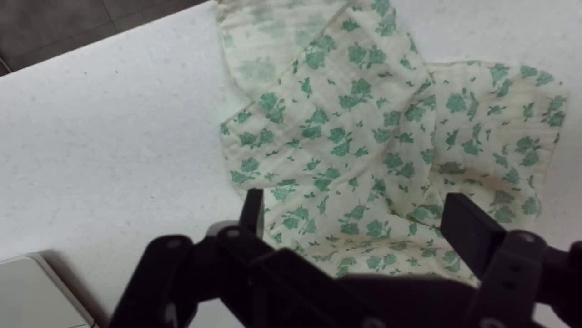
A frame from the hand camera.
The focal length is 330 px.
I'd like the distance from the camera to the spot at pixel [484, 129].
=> The z-distance from the camera to the spot at pixel [484, 129] is 25.2 cm.
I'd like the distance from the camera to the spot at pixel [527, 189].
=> Measured from the camera, the spot at pixel [527, 189] is 25.4 cm away.
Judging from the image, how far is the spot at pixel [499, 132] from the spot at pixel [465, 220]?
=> In the real scene, the spot at pixel [499, 132] and the spot at pixel [465, 220] are separated by 15.0 cm, point to point.
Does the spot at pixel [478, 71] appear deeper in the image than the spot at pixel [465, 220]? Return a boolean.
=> true
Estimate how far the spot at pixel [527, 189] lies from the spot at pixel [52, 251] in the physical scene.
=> The estimated distance from the spot at pixel [527, 189] to the spot at pixel [52, 251] is 42.9 cm.
